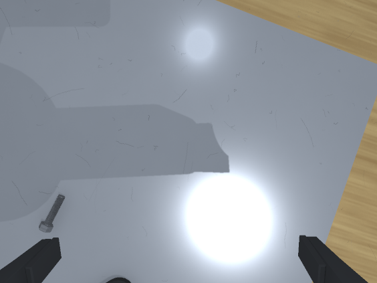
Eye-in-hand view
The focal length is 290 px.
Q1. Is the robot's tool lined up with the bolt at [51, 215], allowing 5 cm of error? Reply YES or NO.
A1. NO

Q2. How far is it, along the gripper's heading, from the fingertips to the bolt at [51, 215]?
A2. Looks like 74 mm.

